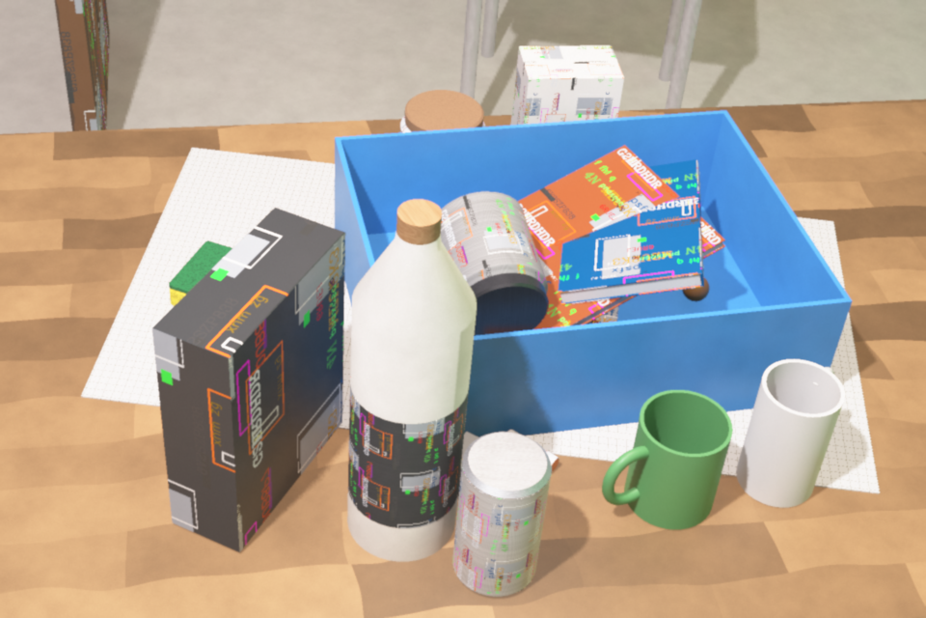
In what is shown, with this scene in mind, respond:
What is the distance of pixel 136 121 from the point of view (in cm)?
268.1

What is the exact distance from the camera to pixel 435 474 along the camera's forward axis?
1.039 metres

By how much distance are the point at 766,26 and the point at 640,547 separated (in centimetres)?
224.7

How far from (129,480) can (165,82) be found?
70.31 inches

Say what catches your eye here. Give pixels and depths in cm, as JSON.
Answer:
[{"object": "jar", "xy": [496, 261], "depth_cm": 116.9}]

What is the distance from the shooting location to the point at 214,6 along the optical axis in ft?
9.965

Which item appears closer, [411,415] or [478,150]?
[411,415]

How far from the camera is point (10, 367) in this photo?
1230 mm

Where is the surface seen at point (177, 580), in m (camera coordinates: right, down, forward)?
(-0.220, 0.209, 1.067)

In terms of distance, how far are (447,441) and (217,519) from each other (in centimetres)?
19.7

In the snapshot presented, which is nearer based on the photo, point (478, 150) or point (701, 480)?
point (701, 480)

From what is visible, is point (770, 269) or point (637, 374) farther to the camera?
point (770, 269)

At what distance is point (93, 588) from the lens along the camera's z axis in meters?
1.056

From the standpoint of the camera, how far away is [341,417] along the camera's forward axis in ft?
3.931

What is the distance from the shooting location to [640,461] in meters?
1.117

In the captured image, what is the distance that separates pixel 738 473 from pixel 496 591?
251 mm

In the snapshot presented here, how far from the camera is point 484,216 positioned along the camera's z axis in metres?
1.200

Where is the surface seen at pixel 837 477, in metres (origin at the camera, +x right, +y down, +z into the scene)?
(0.323, 0.145, 1.195)
